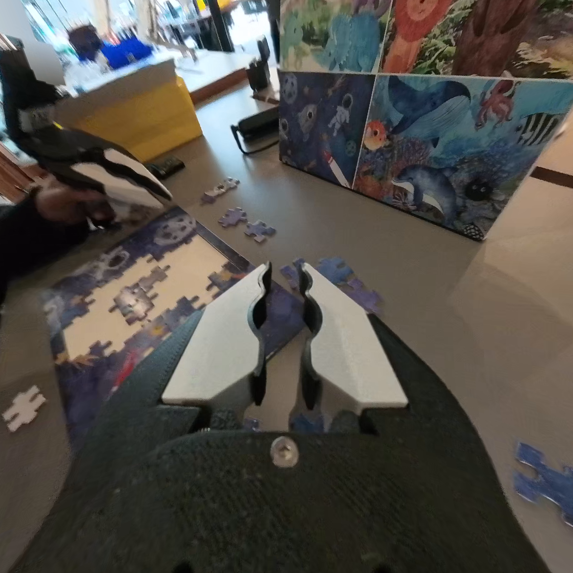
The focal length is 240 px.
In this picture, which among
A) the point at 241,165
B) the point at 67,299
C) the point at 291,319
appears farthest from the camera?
the point at 241,165

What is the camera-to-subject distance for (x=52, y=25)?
3.58 m

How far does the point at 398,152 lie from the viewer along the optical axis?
0.795 feet

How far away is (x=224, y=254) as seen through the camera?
0.29 metres

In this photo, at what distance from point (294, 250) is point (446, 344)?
0.16m

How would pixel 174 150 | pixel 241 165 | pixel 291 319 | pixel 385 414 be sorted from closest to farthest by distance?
pixel 385 414 → pixel 291 319 → pixel 241 165 → pixel 174 150

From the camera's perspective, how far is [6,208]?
331 millimetres

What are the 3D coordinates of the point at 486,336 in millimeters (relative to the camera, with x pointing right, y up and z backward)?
(145, -36, -174)

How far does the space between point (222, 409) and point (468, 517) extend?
54mm

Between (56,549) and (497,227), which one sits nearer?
(56,549)

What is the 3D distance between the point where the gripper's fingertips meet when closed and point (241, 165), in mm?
335

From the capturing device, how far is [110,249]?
34.8 centimetres

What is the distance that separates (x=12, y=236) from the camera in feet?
1.07

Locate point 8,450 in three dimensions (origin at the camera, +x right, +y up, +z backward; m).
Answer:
(-0.234, -0.138, -0.202)

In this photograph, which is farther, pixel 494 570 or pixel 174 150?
pixel 174 150

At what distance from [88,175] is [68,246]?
15.2 centimetres

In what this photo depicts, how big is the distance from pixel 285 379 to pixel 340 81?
1.008 ft

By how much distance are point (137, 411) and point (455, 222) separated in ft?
0.90

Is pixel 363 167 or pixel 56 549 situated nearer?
pixel 56 549

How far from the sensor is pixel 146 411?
2.39 inches

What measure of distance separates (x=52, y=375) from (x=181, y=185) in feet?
1.06

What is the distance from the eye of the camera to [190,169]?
0.45 metres

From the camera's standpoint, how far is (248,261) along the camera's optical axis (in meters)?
0.27

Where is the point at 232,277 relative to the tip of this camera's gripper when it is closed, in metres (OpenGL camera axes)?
(-0.058, -0.005, -0.109)

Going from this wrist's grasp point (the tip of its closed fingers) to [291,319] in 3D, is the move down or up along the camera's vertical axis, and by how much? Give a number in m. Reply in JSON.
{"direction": "down", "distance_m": 0.044}

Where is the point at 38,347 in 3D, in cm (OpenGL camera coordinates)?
(-27.3, -6.7, -26.5)

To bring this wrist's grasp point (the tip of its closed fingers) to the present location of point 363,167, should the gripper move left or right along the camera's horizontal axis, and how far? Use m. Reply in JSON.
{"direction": "right", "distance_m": 0.090}
